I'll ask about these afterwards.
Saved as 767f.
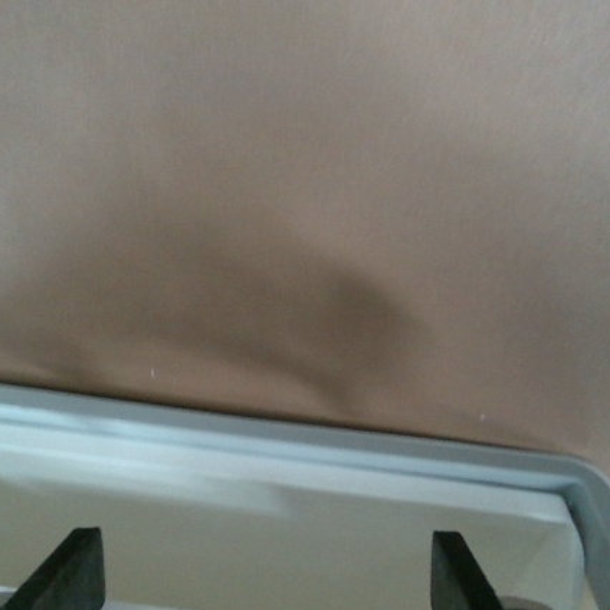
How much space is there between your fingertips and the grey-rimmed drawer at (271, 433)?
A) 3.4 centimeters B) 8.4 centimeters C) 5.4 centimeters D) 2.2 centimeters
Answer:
C)
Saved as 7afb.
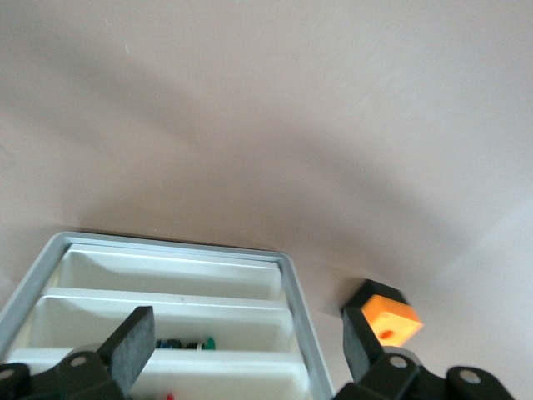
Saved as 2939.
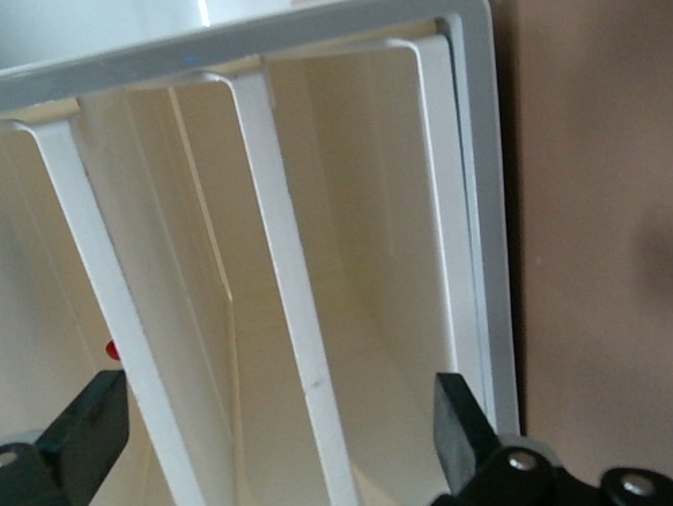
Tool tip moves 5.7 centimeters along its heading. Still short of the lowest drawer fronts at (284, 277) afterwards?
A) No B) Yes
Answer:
A)
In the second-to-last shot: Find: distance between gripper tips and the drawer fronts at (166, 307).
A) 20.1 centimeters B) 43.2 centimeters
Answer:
A)
